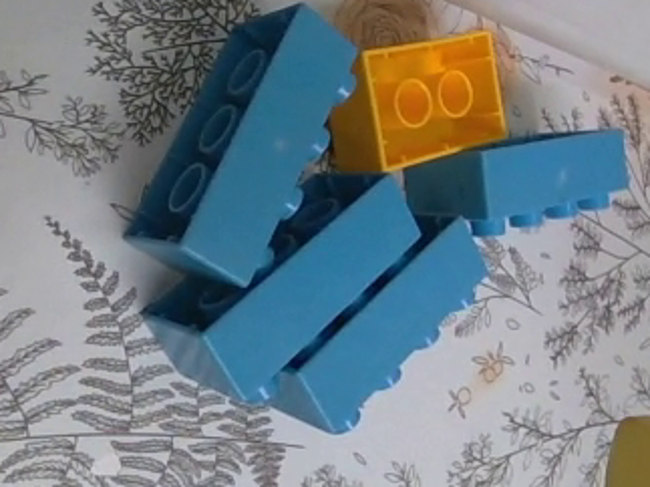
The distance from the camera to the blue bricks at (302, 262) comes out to 7.0 in.
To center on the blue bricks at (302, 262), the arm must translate right.
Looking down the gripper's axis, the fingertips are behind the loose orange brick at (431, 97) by 5.2 in.
